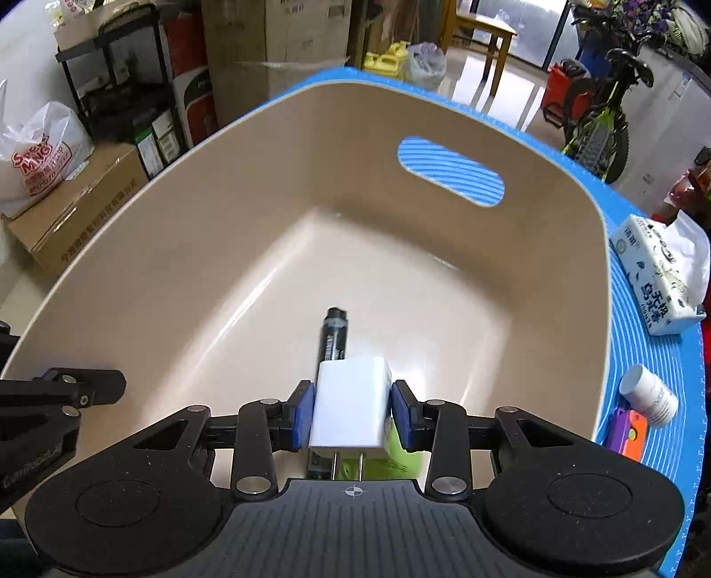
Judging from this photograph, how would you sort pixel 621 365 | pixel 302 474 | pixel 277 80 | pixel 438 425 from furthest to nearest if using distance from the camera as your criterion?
pixel 277 80 → pixel 621 365 → pixel 302 474 → pixel 438 425

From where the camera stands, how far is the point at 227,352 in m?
0.209

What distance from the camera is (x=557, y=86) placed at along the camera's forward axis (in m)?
1.272

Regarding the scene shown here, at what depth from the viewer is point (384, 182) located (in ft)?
0.784

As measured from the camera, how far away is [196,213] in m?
0.157

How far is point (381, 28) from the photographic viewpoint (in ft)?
3.315

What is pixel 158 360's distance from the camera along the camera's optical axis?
6.89 inches

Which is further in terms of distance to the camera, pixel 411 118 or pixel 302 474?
pixel 411 118

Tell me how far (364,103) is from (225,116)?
92.3 centimetres

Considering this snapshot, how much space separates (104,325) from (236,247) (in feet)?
0.332

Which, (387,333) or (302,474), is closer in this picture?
(302,474)

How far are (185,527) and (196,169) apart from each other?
15.4cm

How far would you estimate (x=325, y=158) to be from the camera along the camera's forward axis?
0.744 ft

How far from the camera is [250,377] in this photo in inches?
8.02

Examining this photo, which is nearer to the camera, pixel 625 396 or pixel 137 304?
pixel 137 304

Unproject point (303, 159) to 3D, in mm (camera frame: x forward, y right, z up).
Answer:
(216, -36, 108)

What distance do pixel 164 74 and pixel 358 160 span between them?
878mm

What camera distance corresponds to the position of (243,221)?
19.7 centimetres

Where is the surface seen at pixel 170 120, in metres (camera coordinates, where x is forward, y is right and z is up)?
(0.774, -0.563, 0.585)

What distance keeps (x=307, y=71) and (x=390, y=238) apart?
821mm

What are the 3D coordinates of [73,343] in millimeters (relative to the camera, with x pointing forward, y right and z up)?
(109, -126, -14)

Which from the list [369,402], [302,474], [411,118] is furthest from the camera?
[411,118]

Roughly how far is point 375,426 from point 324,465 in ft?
0.173
